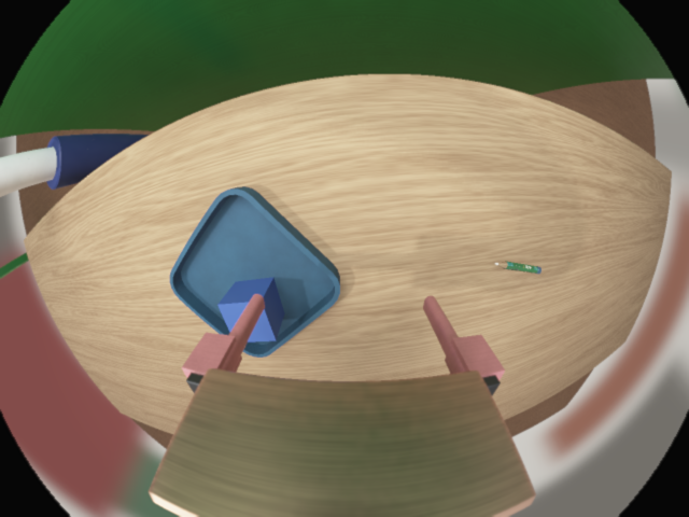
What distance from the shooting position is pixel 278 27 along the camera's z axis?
365 mm

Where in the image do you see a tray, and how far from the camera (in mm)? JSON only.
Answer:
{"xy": [252, 257], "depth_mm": 219}

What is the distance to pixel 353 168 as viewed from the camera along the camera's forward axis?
7.61 inches

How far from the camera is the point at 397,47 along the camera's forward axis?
0.54 metres

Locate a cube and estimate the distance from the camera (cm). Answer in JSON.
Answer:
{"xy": [240, 301], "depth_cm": 18.9}

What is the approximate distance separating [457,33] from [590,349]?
0.97 meters

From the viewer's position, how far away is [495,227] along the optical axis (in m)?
0.22

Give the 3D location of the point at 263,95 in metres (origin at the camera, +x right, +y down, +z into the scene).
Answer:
(-0.072, -0.145, 0.164)

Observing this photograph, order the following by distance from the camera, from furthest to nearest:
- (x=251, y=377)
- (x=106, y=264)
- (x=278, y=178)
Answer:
(x=106, y=264)
(x=278, y=178)
(x=251, y=377)

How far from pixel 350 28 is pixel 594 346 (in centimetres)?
110.1

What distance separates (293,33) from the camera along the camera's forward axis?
0.41m

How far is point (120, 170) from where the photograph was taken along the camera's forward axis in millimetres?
175

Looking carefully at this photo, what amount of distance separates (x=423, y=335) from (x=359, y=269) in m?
0.12

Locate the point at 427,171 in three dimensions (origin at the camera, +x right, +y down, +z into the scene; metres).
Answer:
(0.076, -0.079, 0.195)

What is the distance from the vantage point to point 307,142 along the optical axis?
184mm

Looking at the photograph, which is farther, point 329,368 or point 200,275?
point 329,368

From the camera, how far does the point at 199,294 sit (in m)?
0.23

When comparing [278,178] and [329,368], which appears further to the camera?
[329,368]

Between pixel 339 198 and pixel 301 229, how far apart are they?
45 mm

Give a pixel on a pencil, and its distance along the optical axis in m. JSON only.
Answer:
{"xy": [519, 267], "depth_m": 0.225}
